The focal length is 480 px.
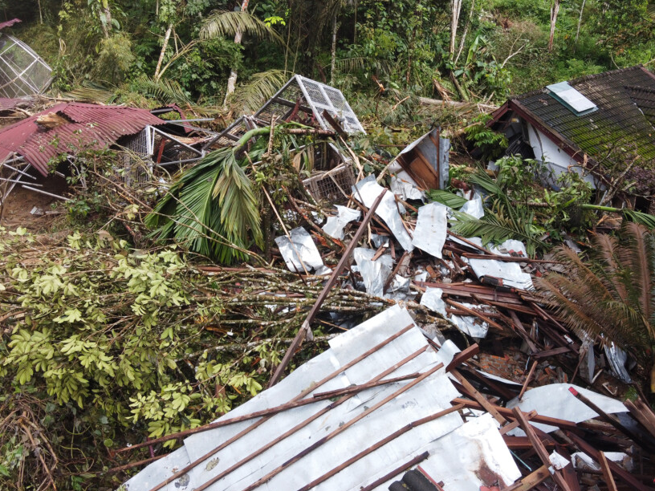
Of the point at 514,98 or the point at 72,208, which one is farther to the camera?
the point at 514,98

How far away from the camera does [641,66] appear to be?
35.6ft

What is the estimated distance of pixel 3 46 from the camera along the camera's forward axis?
12141 millimetres

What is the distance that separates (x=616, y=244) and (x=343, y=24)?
32.6ft

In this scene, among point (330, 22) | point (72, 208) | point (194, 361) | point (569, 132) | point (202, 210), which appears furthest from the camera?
point (330, 22)

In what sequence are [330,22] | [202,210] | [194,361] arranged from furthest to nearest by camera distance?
[330,22]
[202,210]
[194,361]

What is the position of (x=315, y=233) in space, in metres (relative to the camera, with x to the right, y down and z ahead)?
(-0.13, -0.13, 5.38)

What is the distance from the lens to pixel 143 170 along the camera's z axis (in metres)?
6.72

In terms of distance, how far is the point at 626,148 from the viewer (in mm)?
7581

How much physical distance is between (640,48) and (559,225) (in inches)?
511

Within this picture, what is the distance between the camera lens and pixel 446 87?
1167cm

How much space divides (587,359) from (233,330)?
335cm

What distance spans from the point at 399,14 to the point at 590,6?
8.24 m

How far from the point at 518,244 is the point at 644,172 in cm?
328

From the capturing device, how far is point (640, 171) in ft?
23.8

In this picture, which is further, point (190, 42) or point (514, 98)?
point (190, 42)

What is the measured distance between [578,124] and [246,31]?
7639 millimetres

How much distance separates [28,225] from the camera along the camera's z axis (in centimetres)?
705

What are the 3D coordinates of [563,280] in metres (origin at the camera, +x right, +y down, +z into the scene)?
(2.03, 0.30, 4.03)

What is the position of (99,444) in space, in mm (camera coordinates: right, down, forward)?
(-1774, 1553, 3963)

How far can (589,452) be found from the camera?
132 inches

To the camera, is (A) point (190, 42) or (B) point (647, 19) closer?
(B) point (647, 19)

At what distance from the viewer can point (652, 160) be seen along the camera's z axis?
761 cm
